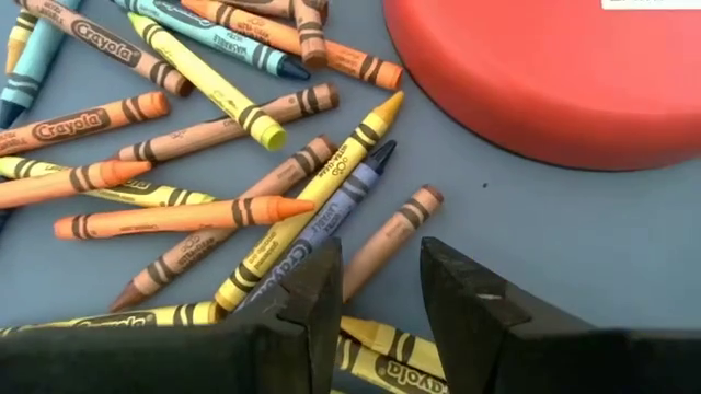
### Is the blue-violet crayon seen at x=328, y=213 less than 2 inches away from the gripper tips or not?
yep

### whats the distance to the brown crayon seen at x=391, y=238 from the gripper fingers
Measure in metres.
0.006

